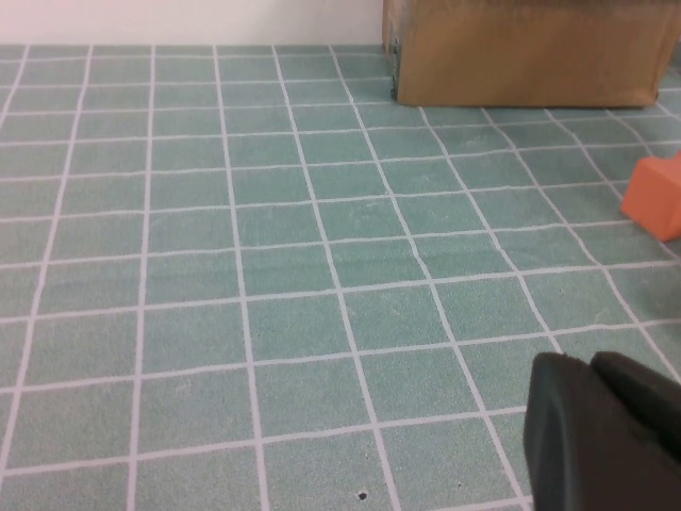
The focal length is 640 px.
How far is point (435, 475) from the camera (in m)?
0.255
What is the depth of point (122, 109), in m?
0.455
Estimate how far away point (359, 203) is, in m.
0.387
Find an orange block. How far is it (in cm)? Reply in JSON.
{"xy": [659, 194], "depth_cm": 35.9}
